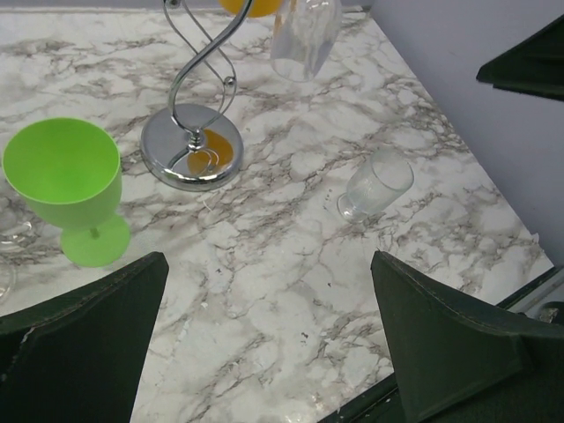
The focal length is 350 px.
The surface at (33, 113) lies at roughly 462 mm from the camera.
Of the surface at (513, 251) and the surface at (511, 372), the shallower in depth is the surface at (511, 372).
From the viewpoint of this photo, the surface at (147, 399) is 358 mm away.
Comparing the surface at (50, 165) with the surface at (545, 282), the object at greater depth is the surface at (545, 282).
Measured from the camera, the surface at (486, 109) is 706 mm away.
